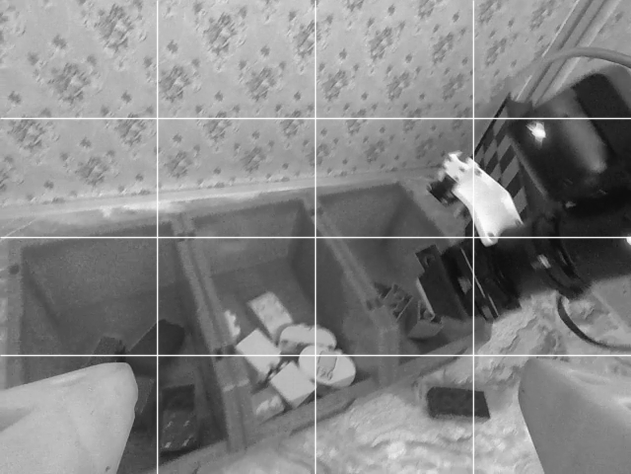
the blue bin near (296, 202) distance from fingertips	385 mm
